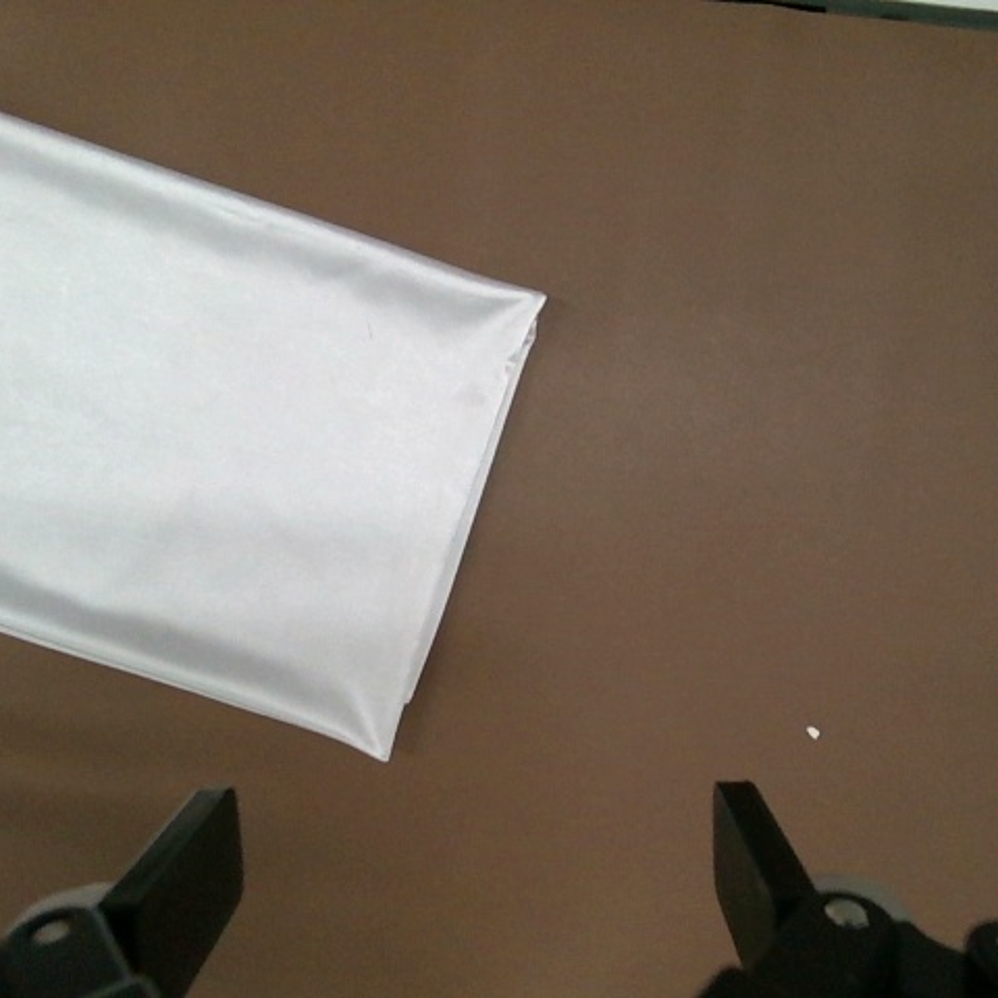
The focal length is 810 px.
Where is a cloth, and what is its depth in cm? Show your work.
Position in the image: (154, 502)
Opposite edges: (52, 647), (206, 185)
Apparent size = √((206 − 52)² + (647 − 185)²) = 487 px
Actual size ≈ 34.5 cm
Depth = focal length × actual size ÷ apparent size = 810 × 34.5 ÷ 487 = 57.4 cm
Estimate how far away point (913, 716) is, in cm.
59.9
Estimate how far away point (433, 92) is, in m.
0.570
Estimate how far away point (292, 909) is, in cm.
59.0
